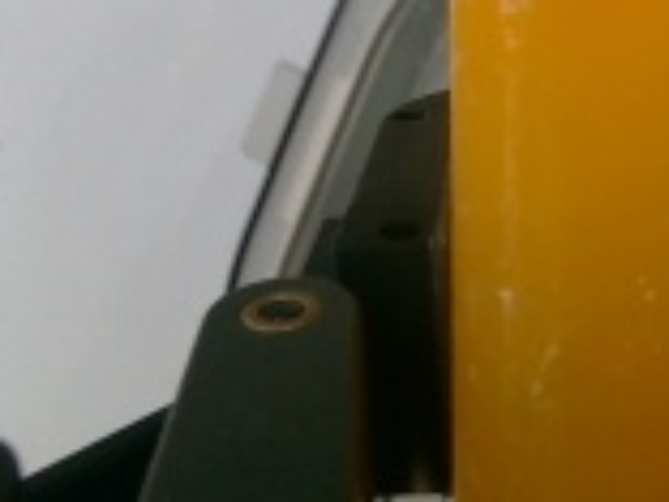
How far from the surface at (413, 392) is the surface at (272, 190)?
a) 0.107 m
b) 0.214 m
c) 0.860 m
d) 0.429 m
a

How far from the surface at (336, 165) is the surface at (328, 319)?
a) 0.284 m
b) 0.139 m
b

How far from the surface at (572, 371) is the surface at (328, 306)?
0.021 m.

